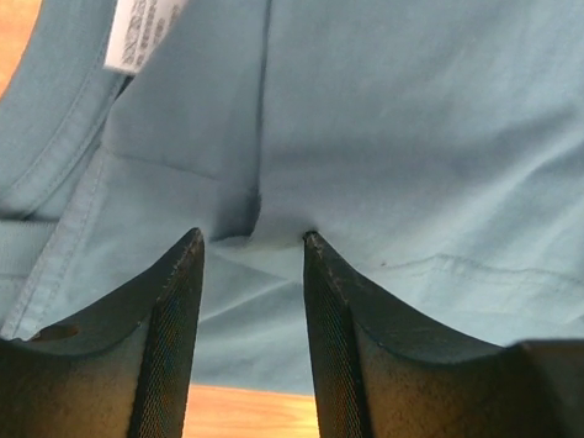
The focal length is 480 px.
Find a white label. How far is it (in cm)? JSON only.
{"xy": [150, 5], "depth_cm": 13.1}
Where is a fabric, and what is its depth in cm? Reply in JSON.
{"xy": [397, 69], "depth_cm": 15.1}
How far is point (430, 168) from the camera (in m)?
0.165
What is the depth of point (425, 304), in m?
0.198
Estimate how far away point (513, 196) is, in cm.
17.9
